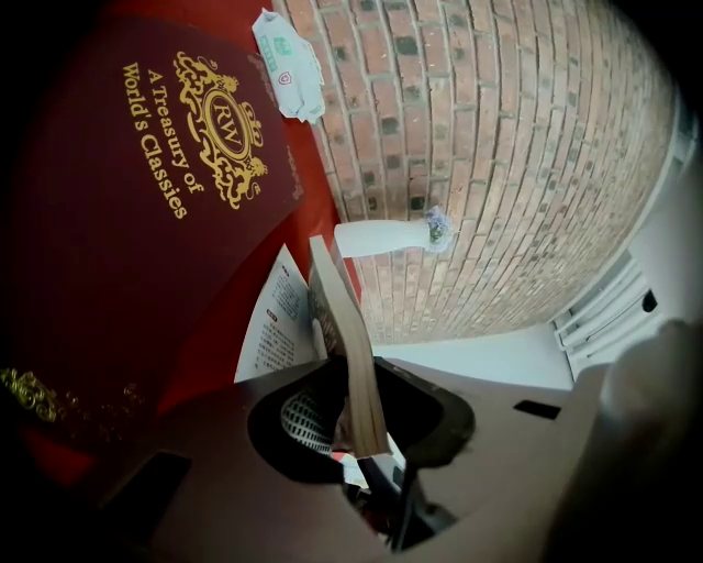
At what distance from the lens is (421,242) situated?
0.393 metres

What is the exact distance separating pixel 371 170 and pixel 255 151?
1.146ft

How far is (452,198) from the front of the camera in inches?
15.65

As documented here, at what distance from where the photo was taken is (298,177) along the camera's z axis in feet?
0.479

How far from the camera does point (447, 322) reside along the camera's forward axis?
1.024m

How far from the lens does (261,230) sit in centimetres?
9.9

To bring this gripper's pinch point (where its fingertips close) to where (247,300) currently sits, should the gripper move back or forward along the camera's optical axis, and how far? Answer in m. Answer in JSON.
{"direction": "forward", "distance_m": 0.023}

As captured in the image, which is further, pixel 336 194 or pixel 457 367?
pixel 457 367

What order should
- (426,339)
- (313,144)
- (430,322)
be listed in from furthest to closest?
(426,339) → (430,322) → (313,144)

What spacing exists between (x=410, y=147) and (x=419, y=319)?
92.0 centimetres

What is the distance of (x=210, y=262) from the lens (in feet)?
0.205

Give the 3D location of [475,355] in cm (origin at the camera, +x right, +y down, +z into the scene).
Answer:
(107.9, 69.1, 121.6)

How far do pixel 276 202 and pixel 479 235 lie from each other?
2.024 ft

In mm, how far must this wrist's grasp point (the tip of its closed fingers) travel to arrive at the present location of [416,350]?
1514

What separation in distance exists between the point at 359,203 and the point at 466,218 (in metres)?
0.331

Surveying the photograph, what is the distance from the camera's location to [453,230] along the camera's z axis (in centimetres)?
48.2

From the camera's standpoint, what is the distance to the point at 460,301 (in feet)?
2.662

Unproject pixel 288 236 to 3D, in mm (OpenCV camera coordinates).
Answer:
(-87, -55, 207)

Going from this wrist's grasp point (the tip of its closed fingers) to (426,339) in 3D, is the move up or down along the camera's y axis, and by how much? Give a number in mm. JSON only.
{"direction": "down", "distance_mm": 463}

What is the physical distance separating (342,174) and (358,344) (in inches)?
16.12

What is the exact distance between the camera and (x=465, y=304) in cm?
82.8

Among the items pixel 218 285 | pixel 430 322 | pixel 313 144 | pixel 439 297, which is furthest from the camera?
pixel 430 322

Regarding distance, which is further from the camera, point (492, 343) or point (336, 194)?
point (492, 343)

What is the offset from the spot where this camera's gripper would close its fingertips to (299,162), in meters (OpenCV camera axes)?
(-0.100, -0.249, 0.128)

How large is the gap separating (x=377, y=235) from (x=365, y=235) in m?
0.030

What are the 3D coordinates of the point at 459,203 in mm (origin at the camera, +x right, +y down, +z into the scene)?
(302, -215, 406)

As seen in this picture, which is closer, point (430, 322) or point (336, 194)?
point (336, 194)
